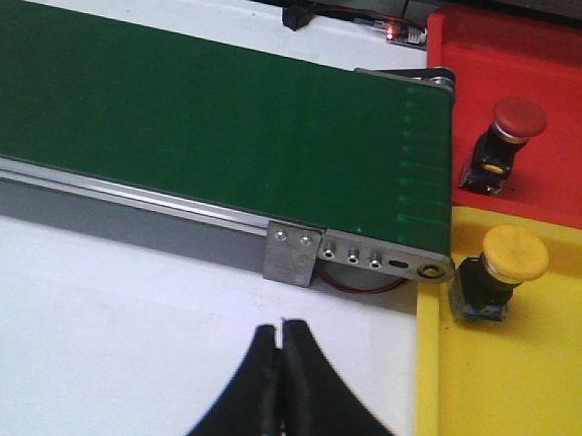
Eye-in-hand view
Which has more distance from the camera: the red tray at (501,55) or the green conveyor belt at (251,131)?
The red tray is the more distant one.
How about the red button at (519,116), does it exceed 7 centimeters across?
Nope.
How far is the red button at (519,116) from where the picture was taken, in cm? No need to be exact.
About 36 centimeters.
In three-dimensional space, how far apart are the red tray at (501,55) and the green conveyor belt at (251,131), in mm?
Roughly 324 millimeters.
